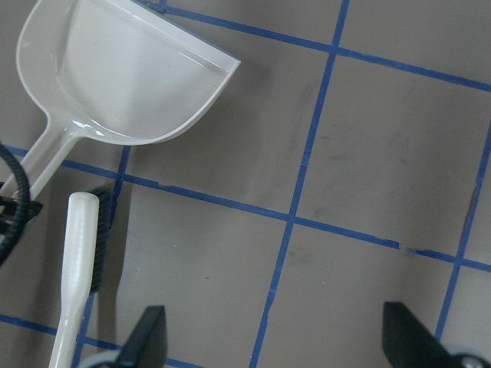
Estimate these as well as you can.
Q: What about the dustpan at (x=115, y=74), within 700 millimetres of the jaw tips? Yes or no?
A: Yes.
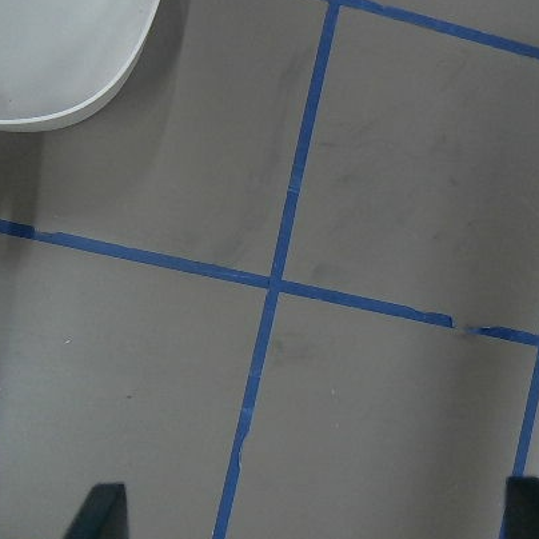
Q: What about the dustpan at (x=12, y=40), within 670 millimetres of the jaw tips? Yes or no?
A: Yes.
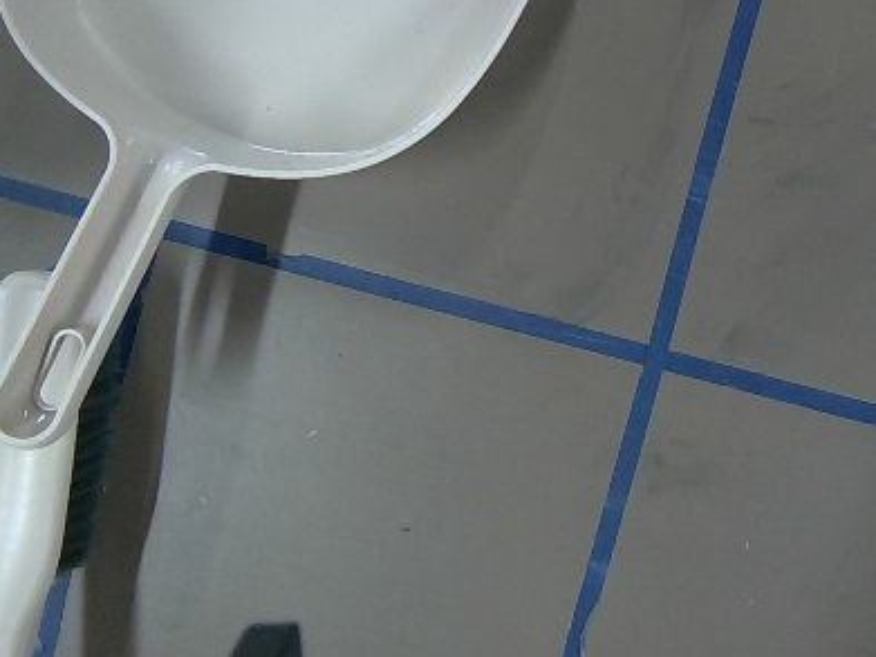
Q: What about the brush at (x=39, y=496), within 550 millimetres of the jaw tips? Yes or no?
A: Yes.
